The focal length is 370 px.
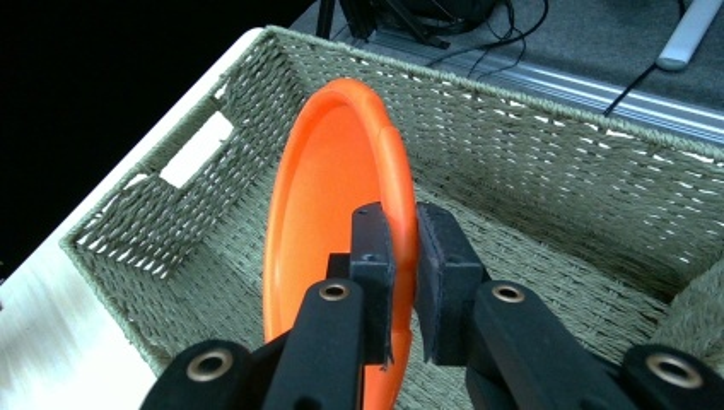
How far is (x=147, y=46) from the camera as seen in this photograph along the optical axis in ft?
3.114

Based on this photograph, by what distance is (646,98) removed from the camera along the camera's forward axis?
112.9cm

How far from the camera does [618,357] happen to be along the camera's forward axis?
0.802 ft

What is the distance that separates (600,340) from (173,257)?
0.378m

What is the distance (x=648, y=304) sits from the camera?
252 millimetres

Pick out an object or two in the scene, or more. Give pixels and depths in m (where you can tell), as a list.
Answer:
- orange plate (330, 205)
- woven basket (547, 161): 0.254 m

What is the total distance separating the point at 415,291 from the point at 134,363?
38.5 centimetres

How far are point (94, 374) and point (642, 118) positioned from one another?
4.592 ft

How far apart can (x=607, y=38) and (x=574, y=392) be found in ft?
5.182

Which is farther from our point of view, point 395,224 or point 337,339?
point 395,224

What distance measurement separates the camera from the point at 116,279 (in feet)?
0.966

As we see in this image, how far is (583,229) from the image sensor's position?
287 mm

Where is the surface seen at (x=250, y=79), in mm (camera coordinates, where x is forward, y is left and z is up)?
(354, 106, 120)

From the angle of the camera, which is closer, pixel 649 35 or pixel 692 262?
pixel 692 262

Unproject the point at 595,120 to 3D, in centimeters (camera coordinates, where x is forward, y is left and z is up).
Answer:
(20.4, -12.9, 4.7)

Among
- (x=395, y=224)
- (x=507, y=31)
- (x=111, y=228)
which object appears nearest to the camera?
(x=395, y=224)

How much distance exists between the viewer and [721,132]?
40.19 inches

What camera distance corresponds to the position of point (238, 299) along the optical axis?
35.1 centimetres
